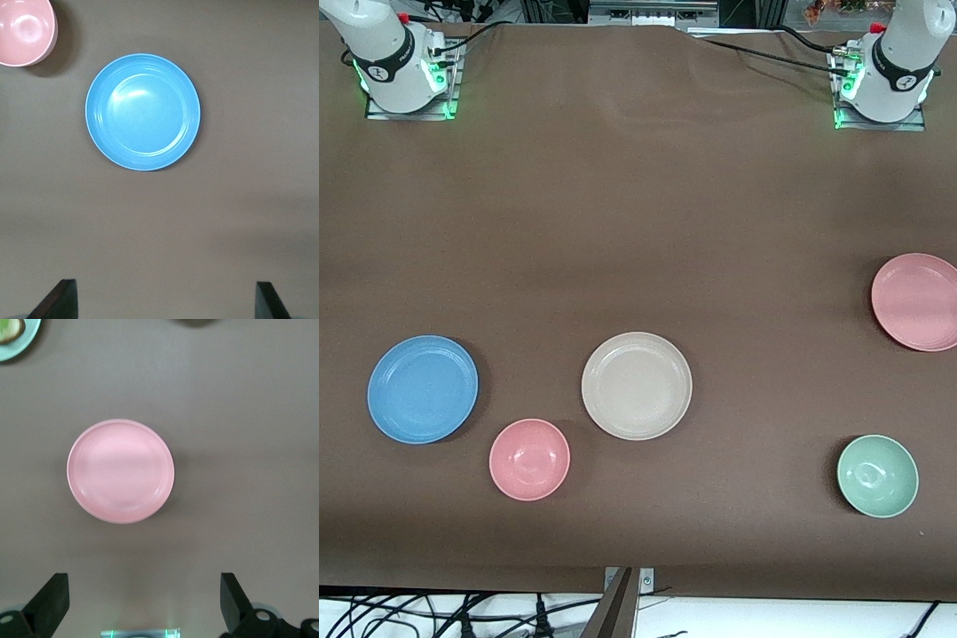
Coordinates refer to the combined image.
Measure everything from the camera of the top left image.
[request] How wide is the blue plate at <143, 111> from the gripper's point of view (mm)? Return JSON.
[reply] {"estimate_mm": 201}
